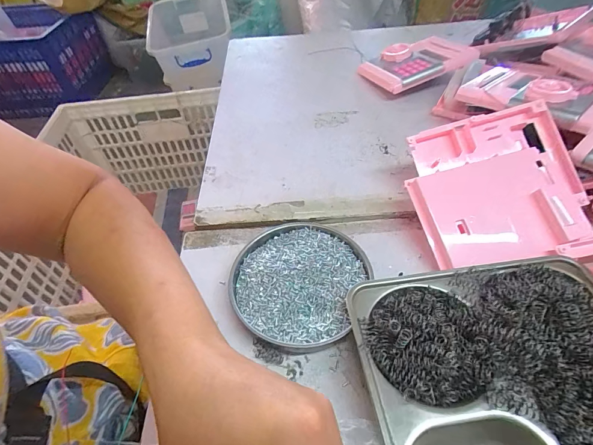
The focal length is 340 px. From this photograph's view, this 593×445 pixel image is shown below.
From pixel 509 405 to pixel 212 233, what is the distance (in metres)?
0.319

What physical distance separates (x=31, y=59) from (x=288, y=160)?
2025 millimetres

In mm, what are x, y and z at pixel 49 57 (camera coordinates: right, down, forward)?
(-1277, -854, 1767)

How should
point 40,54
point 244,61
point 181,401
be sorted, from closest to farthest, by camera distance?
point 181,401
point 244,61
point 40,54

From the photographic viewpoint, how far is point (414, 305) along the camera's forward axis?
0.286m

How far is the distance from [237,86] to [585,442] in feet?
2.178

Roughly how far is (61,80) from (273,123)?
1.899m

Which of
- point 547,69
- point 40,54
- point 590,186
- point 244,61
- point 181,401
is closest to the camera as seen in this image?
point 181,401

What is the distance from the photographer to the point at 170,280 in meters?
0.226

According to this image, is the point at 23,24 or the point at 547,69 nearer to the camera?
the point at 547,69

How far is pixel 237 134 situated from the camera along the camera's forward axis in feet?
1.801

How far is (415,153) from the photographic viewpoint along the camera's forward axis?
401mm

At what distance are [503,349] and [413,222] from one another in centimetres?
18.0

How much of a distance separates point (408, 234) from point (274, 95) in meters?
0.383

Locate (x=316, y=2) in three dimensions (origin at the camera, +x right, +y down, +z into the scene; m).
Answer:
(0.092, -1.041, 1.614)

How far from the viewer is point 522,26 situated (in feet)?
2.121

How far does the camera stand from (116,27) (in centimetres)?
201.2

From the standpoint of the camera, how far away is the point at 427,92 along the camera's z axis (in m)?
0.596

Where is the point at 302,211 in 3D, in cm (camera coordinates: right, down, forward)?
(0.8, -1.3, 40.9)

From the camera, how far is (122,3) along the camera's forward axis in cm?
195.3

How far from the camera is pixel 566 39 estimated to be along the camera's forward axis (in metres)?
0.530

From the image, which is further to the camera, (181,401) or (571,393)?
(571,393)

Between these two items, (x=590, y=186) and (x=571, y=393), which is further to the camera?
(x=590, y=186)
